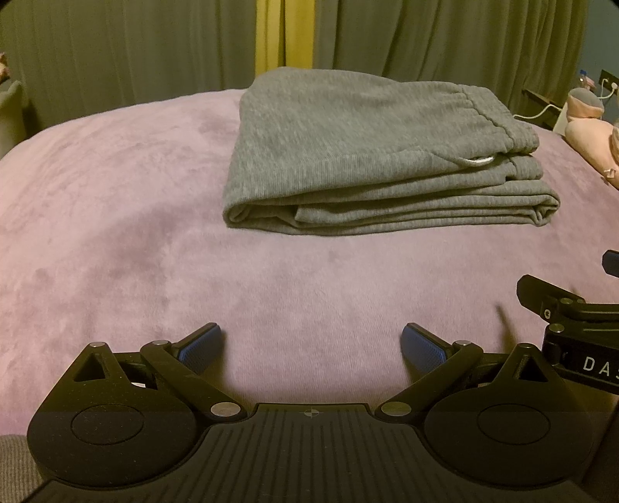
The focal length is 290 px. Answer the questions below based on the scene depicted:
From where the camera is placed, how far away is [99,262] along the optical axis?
0.177 m

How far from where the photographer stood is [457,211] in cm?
19.9

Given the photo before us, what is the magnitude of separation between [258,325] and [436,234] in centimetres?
13.9

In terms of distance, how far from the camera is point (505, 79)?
101.5 cm

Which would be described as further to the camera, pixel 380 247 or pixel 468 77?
pixel 468 77

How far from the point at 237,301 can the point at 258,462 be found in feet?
0.398

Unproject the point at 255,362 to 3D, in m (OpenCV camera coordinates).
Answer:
(-0.028, 0.051, 0.138)

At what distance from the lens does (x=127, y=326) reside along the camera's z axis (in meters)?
0.145

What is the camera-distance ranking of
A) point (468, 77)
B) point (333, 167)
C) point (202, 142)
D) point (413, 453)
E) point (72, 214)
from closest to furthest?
1. point (413, 453)
2. point (333, 167)
3. point (72, 214)
4. point (202, 142)
5. point (468, 77)

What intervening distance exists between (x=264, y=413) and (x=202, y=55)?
46.67 inches

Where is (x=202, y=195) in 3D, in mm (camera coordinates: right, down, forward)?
(-91, -55, 228)

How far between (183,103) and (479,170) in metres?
0.445

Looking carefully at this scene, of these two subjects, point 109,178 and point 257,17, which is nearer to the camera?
point 109,178

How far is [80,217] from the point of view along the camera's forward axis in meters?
0.210

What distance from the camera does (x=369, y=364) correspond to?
0.453 feet

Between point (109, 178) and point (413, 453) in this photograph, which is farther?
point (109, 178)

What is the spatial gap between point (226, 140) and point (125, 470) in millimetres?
324

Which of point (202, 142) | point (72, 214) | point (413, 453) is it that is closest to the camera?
point (413, 453)

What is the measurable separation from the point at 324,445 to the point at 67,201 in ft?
1.114

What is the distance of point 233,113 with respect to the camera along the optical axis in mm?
356

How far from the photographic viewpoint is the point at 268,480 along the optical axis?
1.62 inches

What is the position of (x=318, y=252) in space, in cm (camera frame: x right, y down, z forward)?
(0.5, -0.6, 18.6)

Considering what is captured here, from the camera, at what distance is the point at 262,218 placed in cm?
19.7
